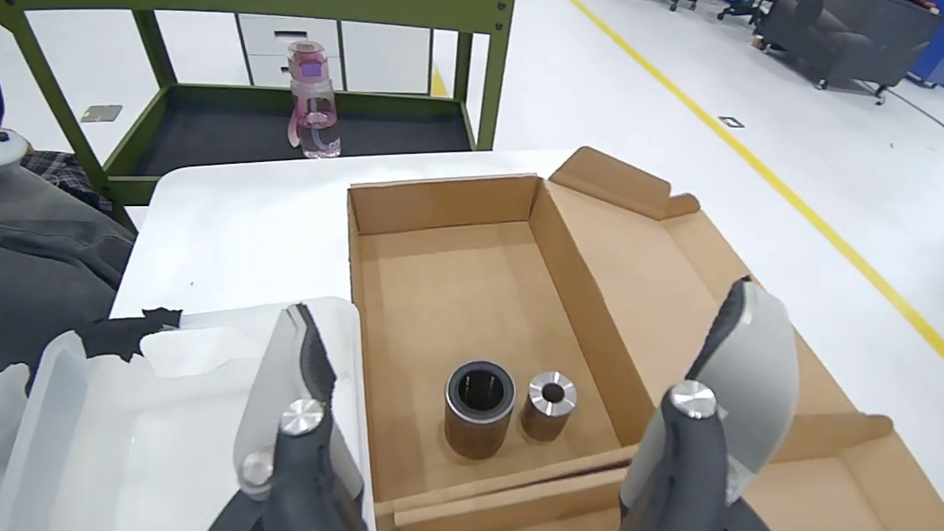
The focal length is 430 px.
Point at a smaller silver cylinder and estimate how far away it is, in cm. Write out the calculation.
Pixel: (551, 405)
Edge pixels: (542, 441), (557, 371)
Size in pixels = sqrt((557 - 542)^2 + (441 - 371)^2) = 72 px
True size: about 6.1 cm
Distance from the camera = focal length * true size / size in pixels = 430 * 6.1 / 72 = 36.4 cm
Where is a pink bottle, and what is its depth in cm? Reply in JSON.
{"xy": [313, 101], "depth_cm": 80.1}
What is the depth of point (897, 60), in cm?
296.7
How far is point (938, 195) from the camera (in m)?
2.230
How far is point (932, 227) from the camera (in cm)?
196.8
